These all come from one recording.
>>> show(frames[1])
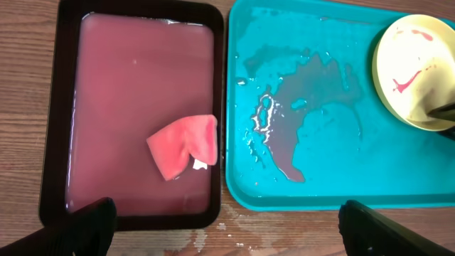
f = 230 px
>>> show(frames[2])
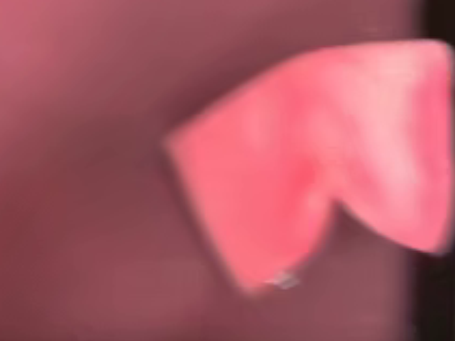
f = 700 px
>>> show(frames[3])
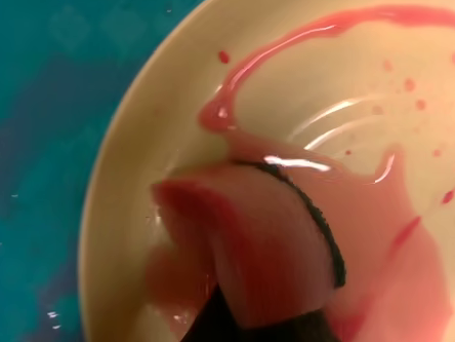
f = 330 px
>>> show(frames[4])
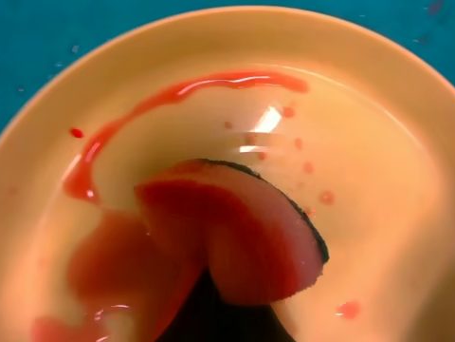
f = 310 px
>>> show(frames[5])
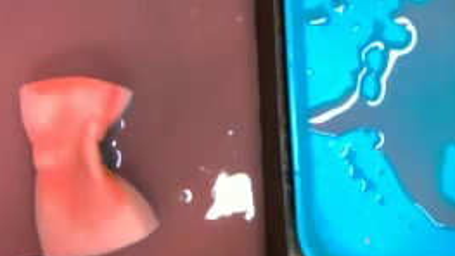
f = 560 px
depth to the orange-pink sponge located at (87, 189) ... 304 mm
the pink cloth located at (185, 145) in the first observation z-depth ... 266 mm
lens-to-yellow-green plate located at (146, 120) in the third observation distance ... 103 mm
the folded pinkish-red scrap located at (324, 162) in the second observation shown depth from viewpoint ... 201 mm
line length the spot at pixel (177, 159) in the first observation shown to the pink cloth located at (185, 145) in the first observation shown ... 20 mm
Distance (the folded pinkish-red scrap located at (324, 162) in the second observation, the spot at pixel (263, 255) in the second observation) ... 36 mm
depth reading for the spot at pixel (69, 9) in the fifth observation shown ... 339 mm
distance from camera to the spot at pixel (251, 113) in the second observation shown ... 208 mm
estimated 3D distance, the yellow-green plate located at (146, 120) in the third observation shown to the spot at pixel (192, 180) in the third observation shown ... 24 mm
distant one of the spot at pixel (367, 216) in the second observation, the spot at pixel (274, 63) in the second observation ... The spot at pixel (274, 63) in the second observation
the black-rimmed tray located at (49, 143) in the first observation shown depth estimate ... 247 mm
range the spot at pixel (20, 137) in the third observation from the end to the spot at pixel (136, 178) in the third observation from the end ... 43 mm
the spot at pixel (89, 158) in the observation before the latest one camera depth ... 105 mm
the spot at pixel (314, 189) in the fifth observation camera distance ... 339 mm
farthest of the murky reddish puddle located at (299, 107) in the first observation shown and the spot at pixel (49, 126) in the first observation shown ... The murky reddish puddle located at (299, 107) in the first observation shown
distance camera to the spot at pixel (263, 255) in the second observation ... 215 mm
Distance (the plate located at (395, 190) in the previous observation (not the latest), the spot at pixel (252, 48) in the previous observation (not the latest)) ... 75 mm
